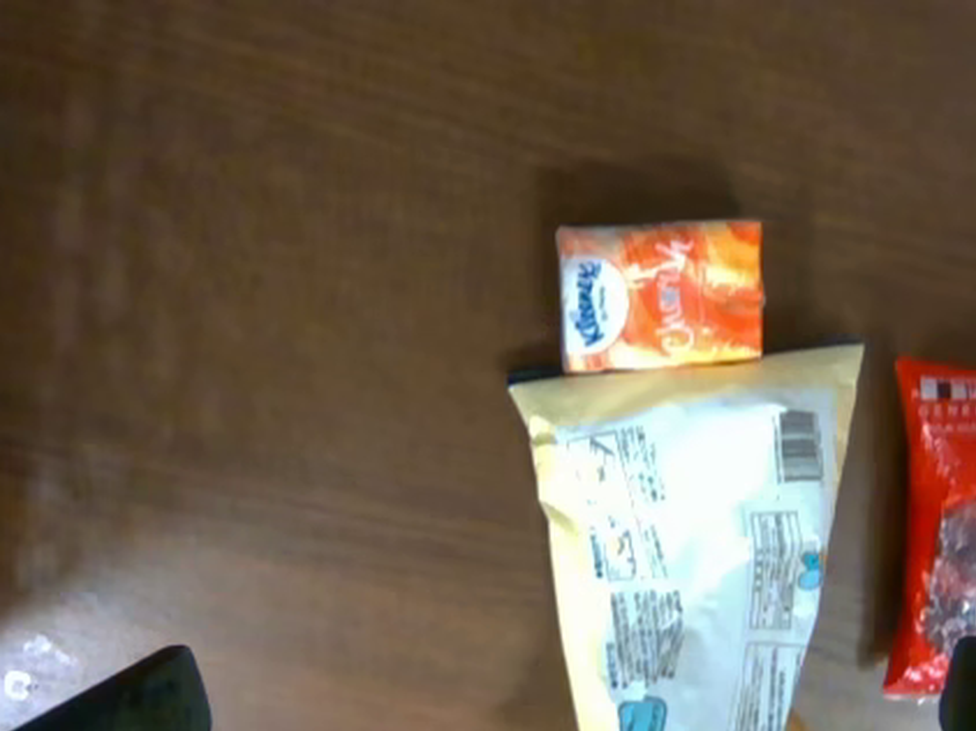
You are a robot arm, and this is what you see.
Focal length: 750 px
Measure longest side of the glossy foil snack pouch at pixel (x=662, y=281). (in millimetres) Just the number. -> 72
